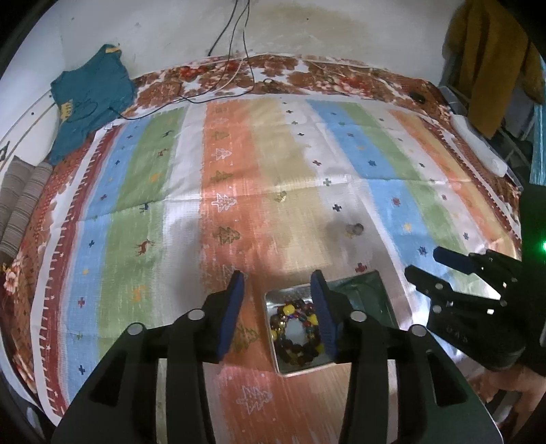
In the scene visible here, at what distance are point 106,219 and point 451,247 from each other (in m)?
0.696

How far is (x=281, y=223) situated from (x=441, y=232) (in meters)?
0.345

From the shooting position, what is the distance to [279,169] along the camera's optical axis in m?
0.396

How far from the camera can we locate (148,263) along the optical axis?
0.269 metres

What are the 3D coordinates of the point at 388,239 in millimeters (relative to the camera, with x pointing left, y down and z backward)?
(-192, 25, -325)

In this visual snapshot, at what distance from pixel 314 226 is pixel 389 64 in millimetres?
1102

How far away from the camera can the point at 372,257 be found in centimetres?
30.5

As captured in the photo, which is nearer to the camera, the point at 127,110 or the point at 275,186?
the point at 275,186

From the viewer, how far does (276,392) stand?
0.189 m

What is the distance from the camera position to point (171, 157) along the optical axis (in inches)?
15.75

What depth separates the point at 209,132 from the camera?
453mm

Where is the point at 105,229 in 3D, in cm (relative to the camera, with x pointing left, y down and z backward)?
(31.6, 0.8, -29.2)

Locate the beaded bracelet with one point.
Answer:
(296, 333)

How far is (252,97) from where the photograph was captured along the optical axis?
575 mm

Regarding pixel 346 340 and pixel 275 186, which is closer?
pixel 346 340

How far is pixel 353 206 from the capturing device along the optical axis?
35.8cm

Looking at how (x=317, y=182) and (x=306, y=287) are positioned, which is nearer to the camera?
(x=306, y=287)

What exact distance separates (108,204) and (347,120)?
0.651 m
